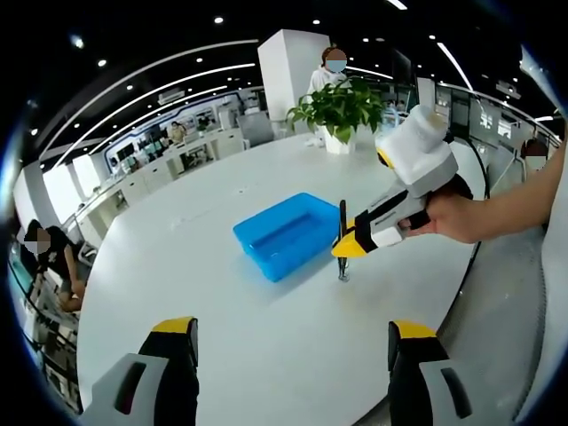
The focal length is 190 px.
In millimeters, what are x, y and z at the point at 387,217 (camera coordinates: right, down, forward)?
(98, -13, 185)

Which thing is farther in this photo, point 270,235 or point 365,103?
point 365,103

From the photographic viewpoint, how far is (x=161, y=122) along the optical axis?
3.169m

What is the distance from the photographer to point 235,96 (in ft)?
12.235

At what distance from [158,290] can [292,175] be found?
51.5 cm

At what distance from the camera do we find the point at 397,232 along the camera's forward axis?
0.172 meters

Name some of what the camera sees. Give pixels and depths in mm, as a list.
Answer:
- potted plant (342, 111): 522 mm
- container (287, 233): 374 mm

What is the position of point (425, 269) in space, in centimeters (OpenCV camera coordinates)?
(21.8, 6.5, 25.7)

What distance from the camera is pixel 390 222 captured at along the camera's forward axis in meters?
0.177

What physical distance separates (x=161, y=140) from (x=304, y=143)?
413.0 cm

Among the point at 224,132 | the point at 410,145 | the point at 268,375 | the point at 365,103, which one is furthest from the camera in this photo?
the point at 224,132

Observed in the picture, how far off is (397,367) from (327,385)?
15.2cm

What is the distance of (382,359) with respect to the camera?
0.171 m

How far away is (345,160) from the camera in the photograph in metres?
0.671

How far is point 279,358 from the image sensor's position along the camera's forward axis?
19.6 centimetres

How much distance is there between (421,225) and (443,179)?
0.058 m

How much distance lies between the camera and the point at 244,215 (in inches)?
18.10

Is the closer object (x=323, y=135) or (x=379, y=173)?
(x=379, y=173)
